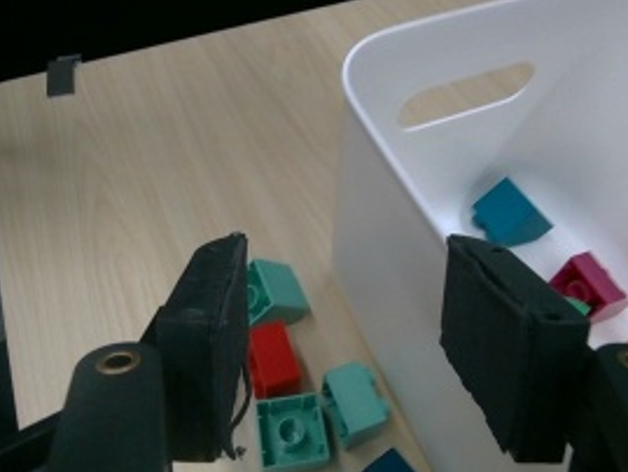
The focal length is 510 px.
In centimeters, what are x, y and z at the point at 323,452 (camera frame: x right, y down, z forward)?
(0.4, 10.1, 23.6)

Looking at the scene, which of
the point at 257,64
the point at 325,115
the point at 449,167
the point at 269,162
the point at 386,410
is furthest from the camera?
the point at 257,64

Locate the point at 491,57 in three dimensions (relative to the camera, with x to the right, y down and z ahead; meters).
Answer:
(0.086, -0.086, 0.247)

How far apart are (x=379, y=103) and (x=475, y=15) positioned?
0.055 m

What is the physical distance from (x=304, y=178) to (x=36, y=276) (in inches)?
7.23

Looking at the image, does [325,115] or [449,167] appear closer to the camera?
[449,167]

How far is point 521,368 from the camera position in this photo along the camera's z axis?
0.072 m

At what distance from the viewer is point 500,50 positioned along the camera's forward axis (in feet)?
0.809

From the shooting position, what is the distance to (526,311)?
0.072m

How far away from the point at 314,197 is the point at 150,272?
118 millimetres

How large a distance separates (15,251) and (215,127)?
0.163m

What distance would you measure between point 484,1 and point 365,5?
121mm

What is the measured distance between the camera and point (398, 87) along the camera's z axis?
0.766 ft

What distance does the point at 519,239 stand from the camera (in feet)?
1.045

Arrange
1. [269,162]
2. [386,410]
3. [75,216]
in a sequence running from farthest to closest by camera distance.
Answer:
[269,162] → [75,216] → [386,410]

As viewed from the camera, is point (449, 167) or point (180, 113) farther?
point (180, 113)

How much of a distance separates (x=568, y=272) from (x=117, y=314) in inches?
10.30

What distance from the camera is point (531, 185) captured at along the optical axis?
0.336 meters

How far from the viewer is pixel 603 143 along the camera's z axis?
0.293 metres

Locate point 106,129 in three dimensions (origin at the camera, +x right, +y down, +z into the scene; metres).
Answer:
(-0.157, -0.080, 0.379)

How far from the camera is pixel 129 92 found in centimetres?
40.5

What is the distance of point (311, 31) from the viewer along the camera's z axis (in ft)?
1.524

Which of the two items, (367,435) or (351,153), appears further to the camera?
(367,435)
